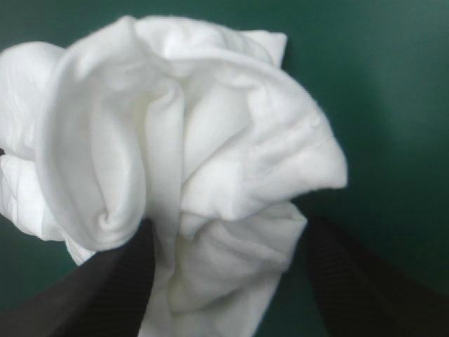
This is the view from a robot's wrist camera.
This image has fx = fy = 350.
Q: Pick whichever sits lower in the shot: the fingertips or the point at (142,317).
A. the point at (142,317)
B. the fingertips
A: A
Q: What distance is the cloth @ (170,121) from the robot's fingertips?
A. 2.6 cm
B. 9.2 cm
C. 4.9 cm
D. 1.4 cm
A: C
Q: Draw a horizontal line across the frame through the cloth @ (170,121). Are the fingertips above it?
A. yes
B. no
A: B
